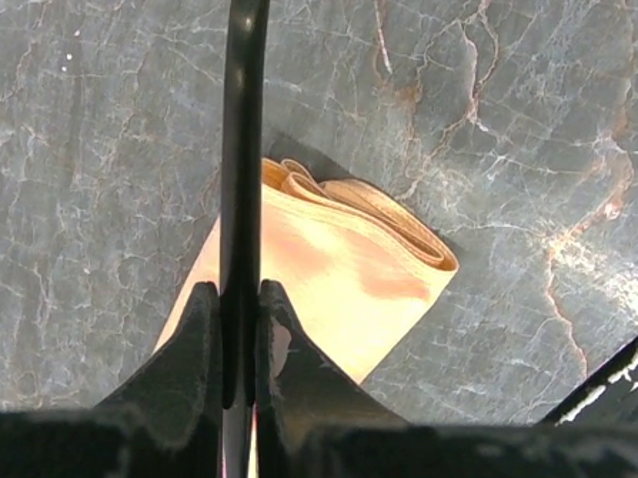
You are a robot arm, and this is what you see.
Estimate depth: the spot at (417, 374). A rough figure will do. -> 309 millimeters
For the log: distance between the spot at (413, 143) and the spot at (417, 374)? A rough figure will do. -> 114 millimeters
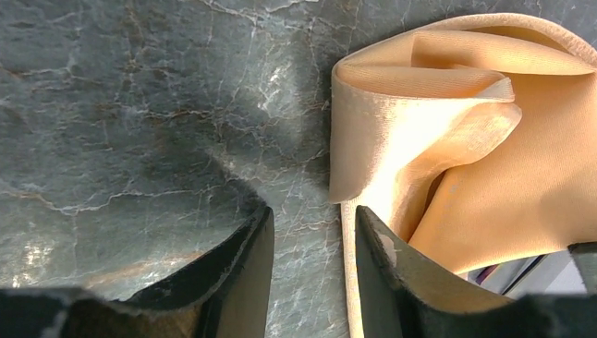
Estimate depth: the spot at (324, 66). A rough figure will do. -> 128 millimeters
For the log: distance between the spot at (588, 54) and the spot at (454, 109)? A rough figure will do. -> 72 millimeters
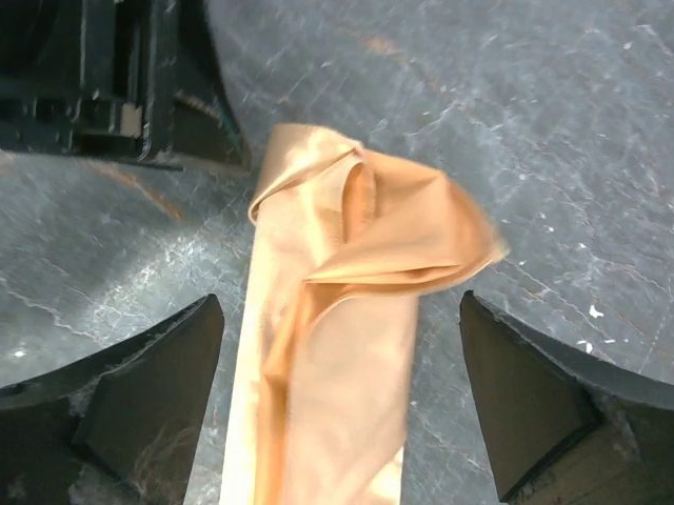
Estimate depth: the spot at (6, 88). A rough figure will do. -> 146 millimeters
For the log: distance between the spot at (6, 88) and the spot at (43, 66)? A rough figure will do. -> 20 millimeters
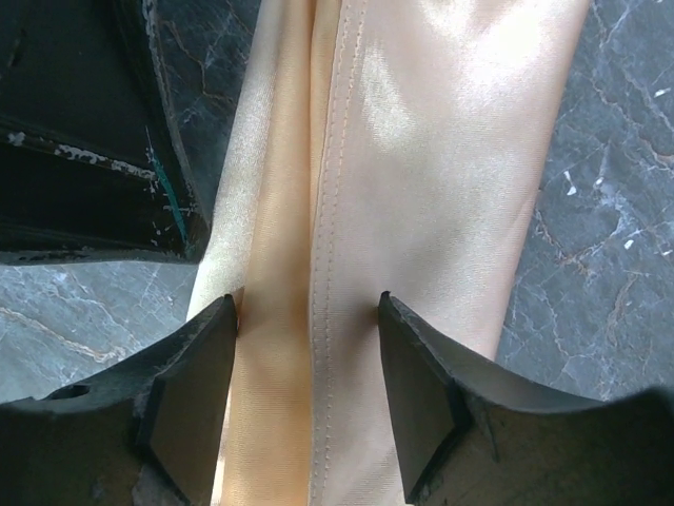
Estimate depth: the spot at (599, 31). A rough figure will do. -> 157 millimeters
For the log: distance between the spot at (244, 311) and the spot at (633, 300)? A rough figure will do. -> 148 millimeters
